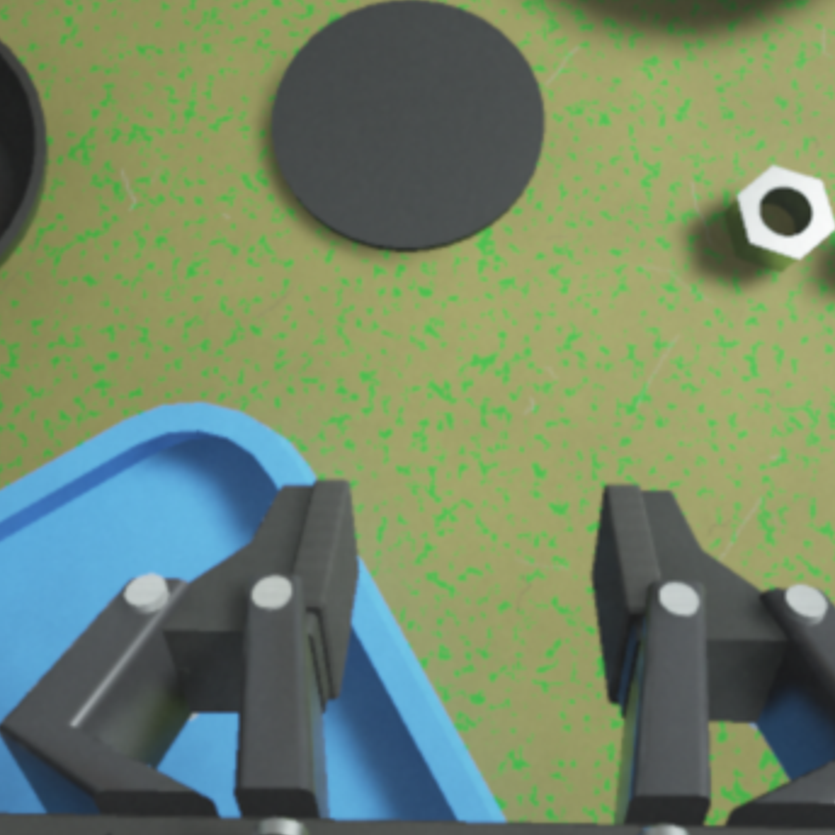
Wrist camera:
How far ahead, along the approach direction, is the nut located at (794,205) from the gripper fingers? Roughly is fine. Approx. 15 cm.
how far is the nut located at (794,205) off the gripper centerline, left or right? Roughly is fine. Right 10 cm.
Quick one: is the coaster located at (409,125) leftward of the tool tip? Yes.
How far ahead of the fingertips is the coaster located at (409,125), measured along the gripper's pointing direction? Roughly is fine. Approx. 16 cm.
